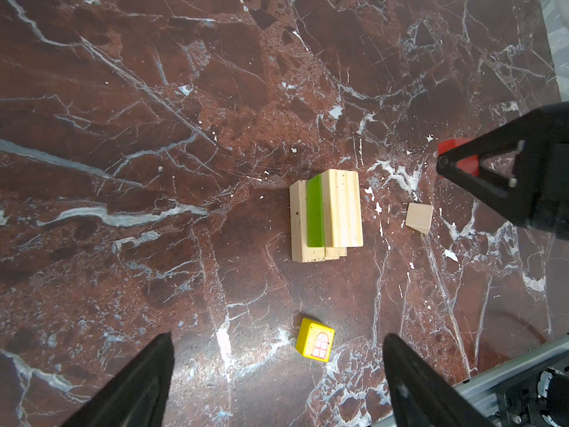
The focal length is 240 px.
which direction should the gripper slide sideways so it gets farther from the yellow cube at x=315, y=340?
Left

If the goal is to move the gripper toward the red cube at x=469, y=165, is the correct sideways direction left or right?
Right

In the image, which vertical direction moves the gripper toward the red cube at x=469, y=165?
Up

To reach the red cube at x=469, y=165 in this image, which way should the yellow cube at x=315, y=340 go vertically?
Up

